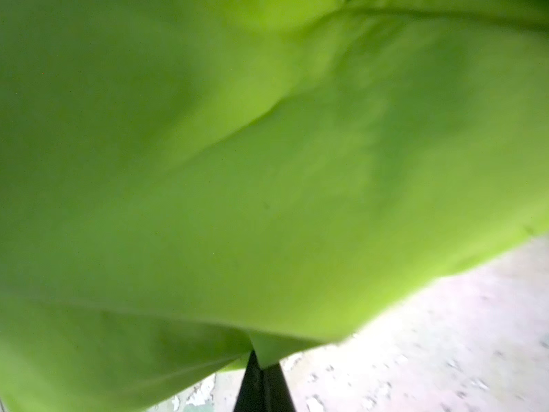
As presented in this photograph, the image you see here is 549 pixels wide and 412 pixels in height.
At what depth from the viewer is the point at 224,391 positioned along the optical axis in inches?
4.94

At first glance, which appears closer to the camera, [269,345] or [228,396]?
[269,345]

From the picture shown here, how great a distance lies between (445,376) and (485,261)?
57 millimetres

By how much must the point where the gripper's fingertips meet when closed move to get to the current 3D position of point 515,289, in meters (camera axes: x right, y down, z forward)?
(0.105, -0.025, 0.009)

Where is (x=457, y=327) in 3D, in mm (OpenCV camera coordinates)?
(82, 51, 105)

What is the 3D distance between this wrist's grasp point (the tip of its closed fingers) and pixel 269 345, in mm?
13

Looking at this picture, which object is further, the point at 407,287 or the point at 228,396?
the point at 228,396

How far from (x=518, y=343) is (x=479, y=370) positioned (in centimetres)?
2.0

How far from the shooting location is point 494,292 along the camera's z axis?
10.0 centimetres

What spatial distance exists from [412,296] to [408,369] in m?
0.038

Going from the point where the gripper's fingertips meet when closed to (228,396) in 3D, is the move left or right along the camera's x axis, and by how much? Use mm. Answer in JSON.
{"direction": "left", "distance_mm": 21}

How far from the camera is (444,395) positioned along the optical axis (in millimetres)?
112

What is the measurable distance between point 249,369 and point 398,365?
0.262 ft

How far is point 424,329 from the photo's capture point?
10.7cm

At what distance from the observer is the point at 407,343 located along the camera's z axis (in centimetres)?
10.9

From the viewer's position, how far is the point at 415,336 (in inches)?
4.25

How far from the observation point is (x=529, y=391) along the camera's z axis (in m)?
0.107

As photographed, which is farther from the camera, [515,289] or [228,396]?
[228,396]

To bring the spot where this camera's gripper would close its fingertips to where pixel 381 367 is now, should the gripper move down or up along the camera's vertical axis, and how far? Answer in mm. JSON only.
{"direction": "down", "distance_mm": 18}

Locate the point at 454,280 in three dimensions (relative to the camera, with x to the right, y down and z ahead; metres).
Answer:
(0.077, 0.030, 0.101)

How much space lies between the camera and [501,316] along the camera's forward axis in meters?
0.102

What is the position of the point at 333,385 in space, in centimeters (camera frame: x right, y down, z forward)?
(3.1, 8.8, 11.8)

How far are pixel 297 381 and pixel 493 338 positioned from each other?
0.304 feet

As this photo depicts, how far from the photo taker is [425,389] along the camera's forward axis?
11.3cm

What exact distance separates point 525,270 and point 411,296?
4.3cm
